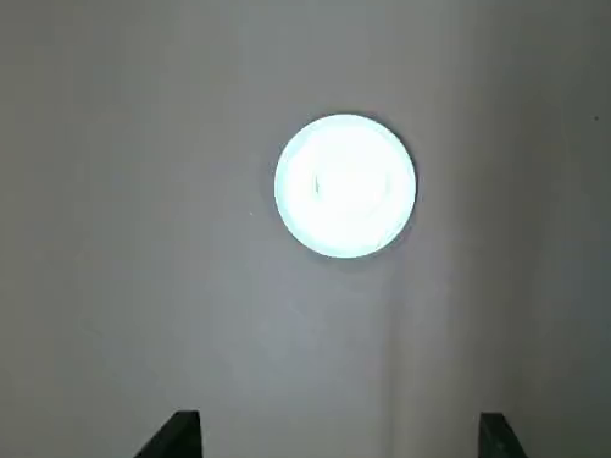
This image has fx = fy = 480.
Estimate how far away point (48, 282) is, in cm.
67.4
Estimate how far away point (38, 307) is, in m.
0.680
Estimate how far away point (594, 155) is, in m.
0.619
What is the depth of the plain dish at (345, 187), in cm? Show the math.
Actual size ≈ 18.8 cm
Opposite edges: (345, 114), (345, 258)
Size in pixels = 258 - 114 = 144 px
Distance = focal length · actual size / size in pixels = 480 · 18.8 / 144 = 62.7 cm
